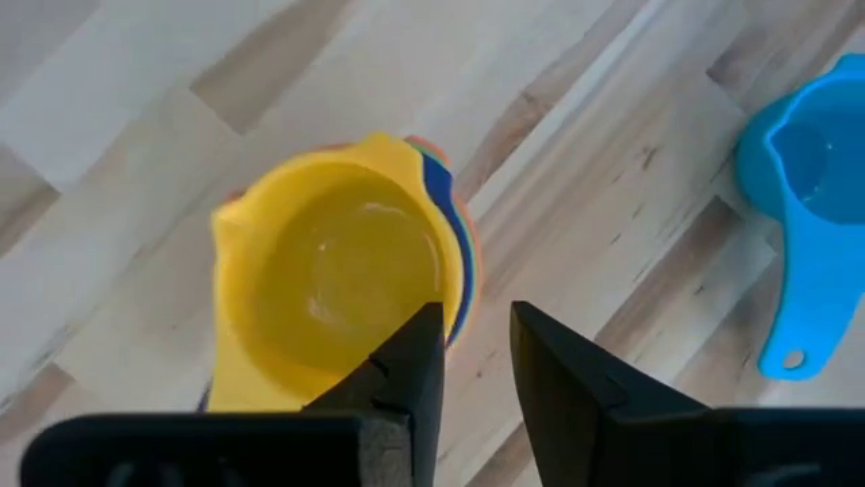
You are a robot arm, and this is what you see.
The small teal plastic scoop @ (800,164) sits 7.8 in from the gripper's fingertips.
